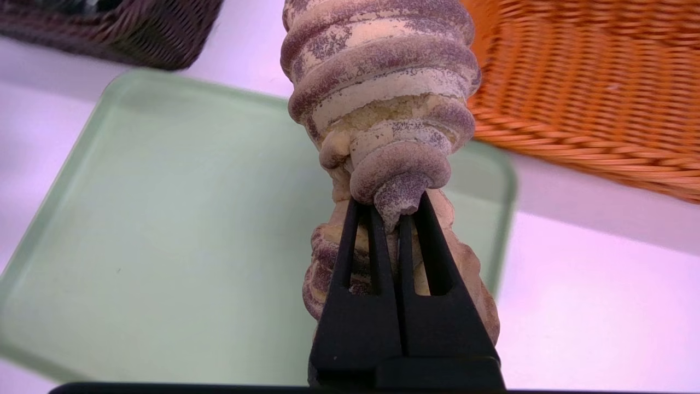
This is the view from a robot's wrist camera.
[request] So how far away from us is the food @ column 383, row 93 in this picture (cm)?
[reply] 10.0 cm
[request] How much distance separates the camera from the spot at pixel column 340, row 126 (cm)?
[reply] 10.7 cm
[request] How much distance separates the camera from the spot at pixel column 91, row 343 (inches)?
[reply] 10.9 in
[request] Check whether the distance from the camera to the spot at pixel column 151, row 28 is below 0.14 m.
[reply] No
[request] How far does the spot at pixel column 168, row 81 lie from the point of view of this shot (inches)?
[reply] 13.6 in
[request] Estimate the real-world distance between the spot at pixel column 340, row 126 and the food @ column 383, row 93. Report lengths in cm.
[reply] 1.6 cm
